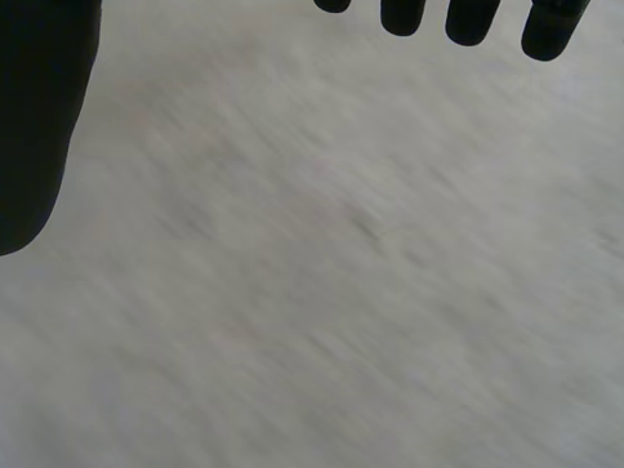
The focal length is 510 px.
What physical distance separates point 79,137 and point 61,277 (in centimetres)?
16.9

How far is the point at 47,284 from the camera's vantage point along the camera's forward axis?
0.550 metres

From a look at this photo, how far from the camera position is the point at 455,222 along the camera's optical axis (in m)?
0.631

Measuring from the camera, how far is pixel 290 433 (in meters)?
0.543

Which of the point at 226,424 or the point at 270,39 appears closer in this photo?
the point at 226,424

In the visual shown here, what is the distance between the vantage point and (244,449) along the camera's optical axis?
53.4cm

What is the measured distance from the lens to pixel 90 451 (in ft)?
1.688

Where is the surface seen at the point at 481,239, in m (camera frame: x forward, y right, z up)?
(0.629, 0.209, -0.006)

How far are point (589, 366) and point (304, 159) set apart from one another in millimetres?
420

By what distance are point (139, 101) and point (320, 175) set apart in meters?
0.241

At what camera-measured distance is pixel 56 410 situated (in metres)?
0.520

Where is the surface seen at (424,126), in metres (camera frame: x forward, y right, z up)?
(0.660, 0.147, 0.140)

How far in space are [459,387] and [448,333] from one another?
0.198 feet

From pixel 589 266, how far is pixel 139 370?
0.550 metres

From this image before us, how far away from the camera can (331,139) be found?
63.8 centimetres

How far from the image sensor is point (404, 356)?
0.579 m

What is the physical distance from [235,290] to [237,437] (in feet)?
0.505

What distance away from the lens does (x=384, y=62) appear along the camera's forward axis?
0.678m

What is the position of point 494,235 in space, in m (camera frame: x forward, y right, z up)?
(0.633, 0.227, -0.001)

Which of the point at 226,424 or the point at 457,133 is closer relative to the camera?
the point at 226,424
